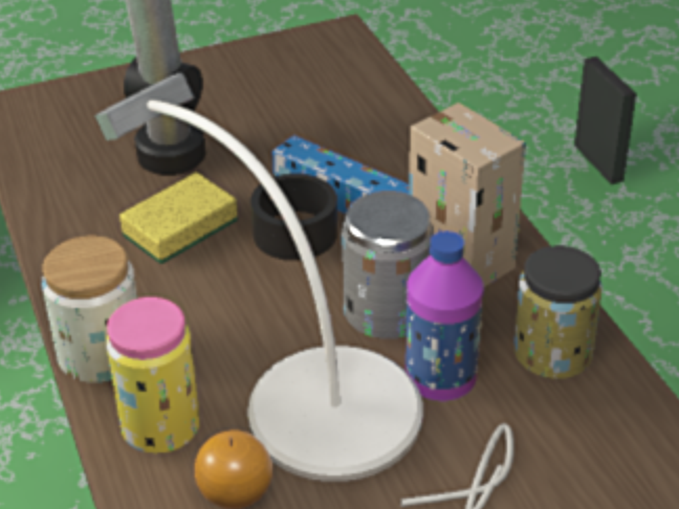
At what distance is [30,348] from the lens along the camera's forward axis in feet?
7.950

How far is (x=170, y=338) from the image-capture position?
110.4cm

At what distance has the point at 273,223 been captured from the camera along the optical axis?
135.8 centimetres

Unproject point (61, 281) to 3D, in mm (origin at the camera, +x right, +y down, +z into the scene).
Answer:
(-253, 25, 1179)

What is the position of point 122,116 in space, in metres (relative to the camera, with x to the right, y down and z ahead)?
(-0.195, -0.125, 1.160)

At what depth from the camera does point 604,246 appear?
262.7cm

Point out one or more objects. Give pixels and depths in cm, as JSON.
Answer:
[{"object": "sponge", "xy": [179, 218], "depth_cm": 139.3}, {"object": "bottle", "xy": [443, 321], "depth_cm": 116.2}, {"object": "jar", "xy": [558, 311], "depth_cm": 118.5}]

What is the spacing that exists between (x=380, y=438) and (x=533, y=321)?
0.593ft

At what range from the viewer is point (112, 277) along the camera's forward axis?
46.55 inches

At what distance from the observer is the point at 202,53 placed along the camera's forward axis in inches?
67.45

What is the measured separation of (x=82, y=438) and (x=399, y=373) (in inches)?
11.80

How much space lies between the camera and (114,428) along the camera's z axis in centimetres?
120.6

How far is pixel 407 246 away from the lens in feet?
3.991

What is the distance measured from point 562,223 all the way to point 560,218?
1.4cm
